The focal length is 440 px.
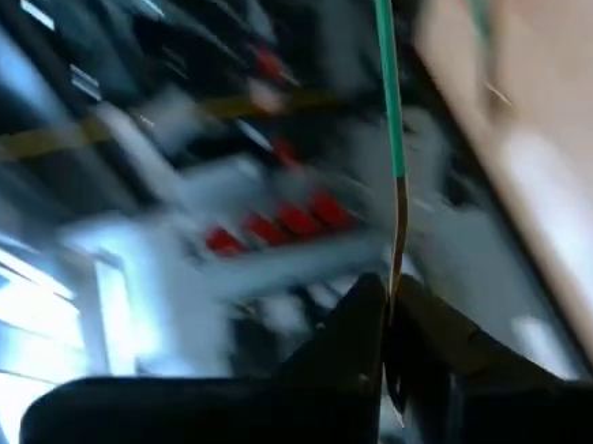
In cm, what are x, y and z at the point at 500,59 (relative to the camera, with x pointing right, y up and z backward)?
(19.0, 15.1, -38.9)

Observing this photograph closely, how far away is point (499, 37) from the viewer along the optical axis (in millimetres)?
380

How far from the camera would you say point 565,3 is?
0.30 metres

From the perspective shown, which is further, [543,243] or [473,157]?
[473,157]

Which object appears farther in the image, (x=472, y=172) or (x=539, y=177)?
(x=472, y=172)

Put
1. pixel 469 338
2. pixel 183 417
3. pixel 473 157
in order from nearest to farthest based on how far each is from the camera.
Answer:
pixel 183 417 < pixel 469 338 < pixel 473 157

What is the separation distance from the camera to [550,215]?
0.39 meters

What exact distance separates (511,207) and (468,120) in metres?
0.11

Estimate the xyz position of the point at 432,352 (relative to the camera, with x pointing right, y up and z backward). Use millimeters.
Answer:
(22, -21, -68)

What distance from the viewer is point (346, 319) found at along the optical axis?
0.255 feet

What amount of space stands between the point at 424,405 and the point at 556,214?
0.37 m

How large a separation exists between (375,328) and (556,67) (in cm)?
34.4

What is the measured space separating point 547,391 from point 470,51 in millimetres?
465

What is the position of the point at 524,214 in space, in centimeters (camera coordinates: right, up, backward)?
(23.1, 0.8, -42.6)

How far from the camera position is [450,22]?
45.2 cm

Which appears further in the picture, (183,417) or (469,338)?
(469,338)

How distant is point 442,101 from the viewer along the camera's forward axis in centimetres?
52.2

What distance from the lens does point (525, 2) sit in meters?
0.34

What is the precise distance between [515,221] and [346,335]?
435 millimetres

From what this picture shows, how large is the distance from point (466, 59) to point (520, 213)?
0.17m

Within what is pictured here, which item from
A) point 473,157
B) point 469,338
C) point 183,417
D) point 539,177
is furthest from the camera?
point 473,157

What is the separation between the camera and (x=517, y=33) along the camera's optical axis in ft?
1.17

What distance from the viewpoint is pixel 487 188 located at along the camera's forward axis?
47.8 centimetres
